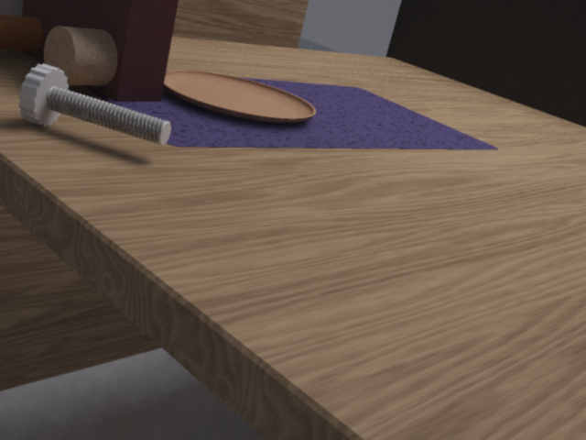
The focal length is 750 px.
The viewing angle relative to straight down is 70°.
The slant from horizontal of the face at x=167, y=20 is 90°.
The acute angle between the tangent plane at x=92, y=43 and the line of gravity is 43°.
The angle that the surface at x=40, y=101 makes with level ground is 90°.
